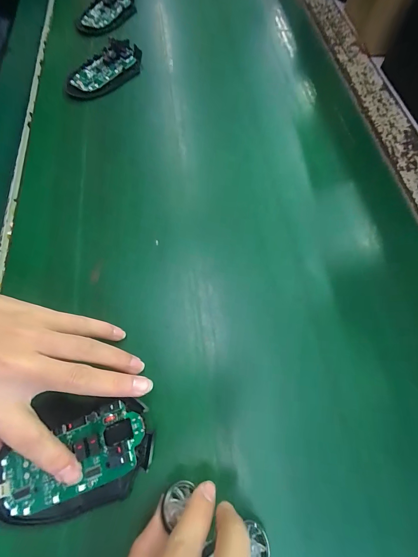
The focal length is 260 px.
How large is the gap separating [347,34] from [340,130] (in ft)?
0.715

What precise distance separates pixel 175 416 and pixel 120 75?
56.4 cm

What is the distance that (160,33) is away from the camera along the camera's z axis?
1.331 metres

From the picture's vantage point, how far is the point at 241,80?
0.519 meters

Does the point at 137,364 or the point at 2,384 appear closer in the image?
the point at 2,384

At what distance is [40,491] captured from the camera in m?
0.175

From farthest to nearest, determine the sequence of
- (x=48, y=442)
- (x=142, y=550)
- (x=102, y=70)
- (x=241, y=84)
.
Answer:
(x=241, y=84)
(x=102, y=70)
(x=48, y=442)
(x=142, y=550)

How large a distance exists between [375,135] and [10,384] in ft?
1.376

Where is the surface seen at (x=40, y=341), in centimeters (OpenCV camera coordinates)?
(-11.0, 4.1, 16.9)

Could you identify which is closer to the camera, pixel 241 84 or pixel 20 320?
pixel 20 320

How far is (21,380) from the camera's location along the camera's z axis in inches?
6.13

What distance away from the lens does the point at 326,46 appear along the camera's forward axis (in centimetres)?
38.3

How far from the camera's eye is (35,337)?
169mm

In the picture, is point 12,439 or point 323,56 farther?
point 323,56

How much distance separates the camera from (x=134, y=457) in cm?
18.0

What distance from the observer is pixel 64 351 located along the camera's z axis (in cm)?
17.2

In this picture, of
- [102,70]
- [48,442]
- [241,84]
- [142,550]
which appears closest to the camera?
[142,550]

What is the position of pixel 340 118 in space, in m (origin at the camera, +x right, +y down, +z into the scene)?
(0.171, -0.208, 0.336)

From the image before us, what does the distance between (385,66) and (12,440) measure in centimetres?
61.3

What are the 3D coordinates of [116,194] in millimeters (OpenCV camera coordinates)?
(-261, -236, 731)

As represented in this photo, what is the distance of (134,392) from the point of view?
18.3 centimetres

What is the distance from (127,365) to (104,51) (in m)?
0.453

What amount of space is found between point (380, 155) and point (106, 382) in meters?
0.358
